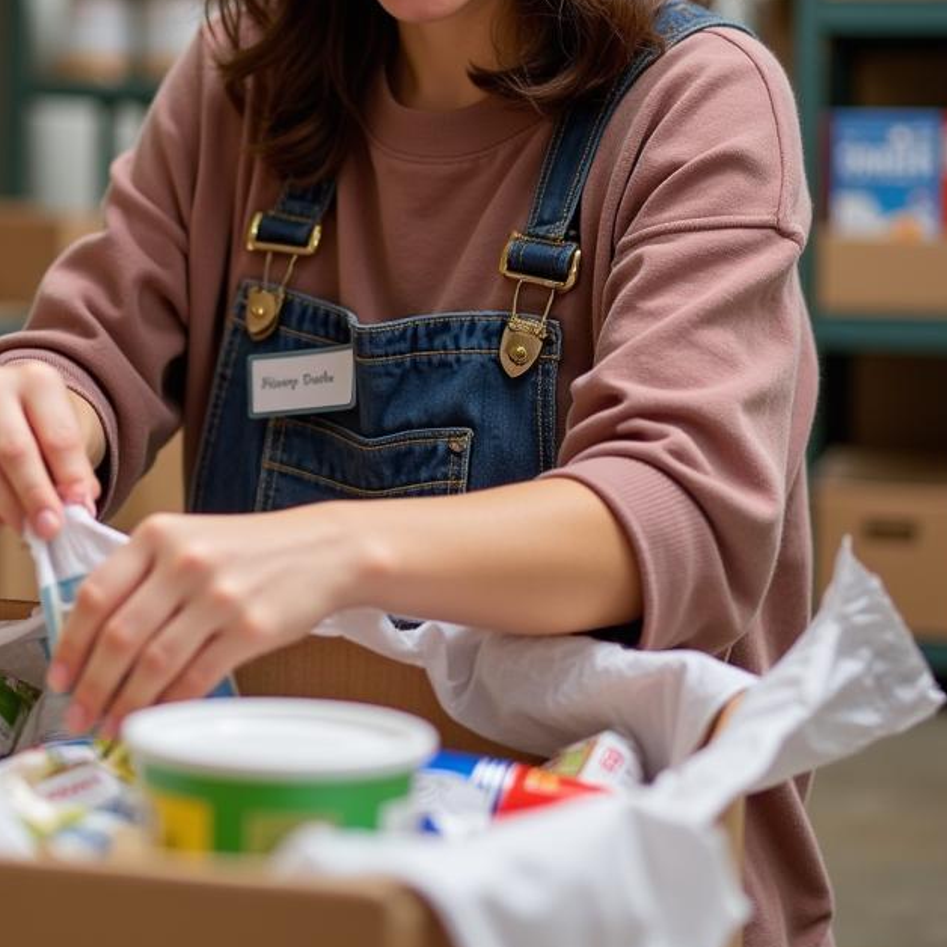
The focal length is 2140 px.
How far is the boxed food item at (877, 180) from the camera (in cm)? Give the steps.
Endpoints: (884, 108), (884, 237)
Physical size: about 26.9 cm
Size in the image = 237 - 108 = 129 px
Depth = focal length * physical size / size in the image = 2140 * 26.9 / 129 = 446.2 cm
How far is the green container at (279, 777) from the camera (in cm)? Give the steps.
Endpoints: (121, 747), (438, 747)
Physical size: about 11.6 cm
Size in the image = 438 - 121 = 317 px
Depth = focal length * physical size / size in the image = 2140 * 11.6 / 317 = 78.3 cm
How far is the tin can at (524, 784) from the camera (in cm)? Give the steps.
Endpoints: (422, 818), (607, 791)
Physical size: about 8.6 cm
Size in the image = sqrt((607 - 422)^2 + (818 - 791)^2) = 187 px
Depth = focal length * physical size / size in the image = 2140 * 8.6 / 187 = 98.4 cm
